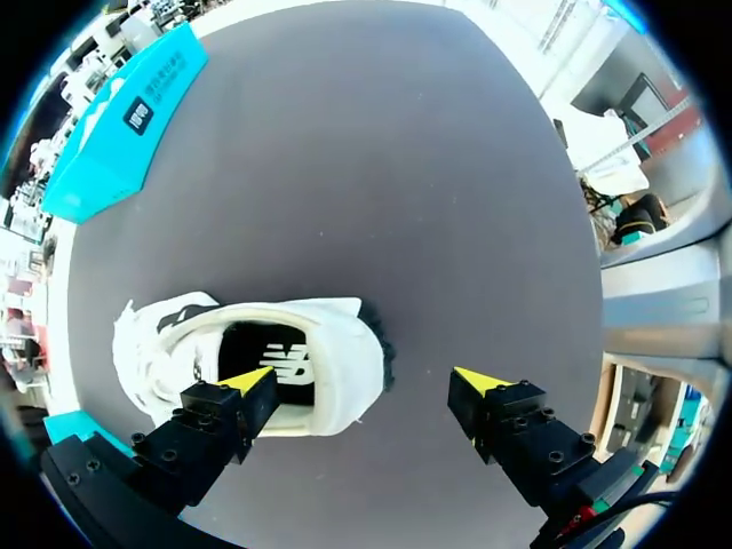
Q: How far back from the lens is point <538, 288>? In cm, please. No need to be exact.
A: Roughly 21cm.
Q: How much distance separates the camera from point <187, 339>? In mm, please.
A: Roughly 114mm.
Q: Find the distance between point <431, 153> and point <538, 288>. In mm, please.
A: Roughly 182mm.
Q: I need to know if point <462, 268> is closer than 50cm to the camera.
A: Yep.
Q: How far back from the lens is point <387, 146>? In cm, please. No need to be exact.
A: Roughly 23cm.
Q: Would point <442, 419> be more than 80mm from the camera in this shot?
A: Yep.
